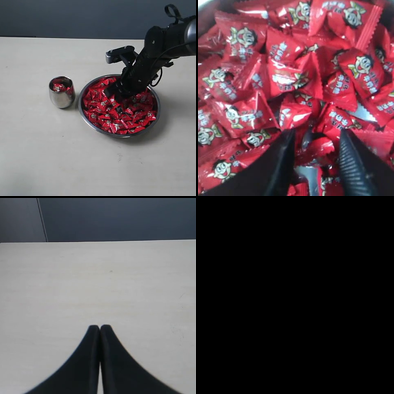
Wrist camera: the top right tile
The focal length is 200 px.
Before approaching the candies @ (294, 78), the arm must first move 1.4 cm left and 3.6 cm up.
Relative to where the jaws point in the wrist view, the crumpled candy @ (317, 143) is 0.6 cm down.
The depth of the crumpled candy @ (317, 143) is 12.9 cm.
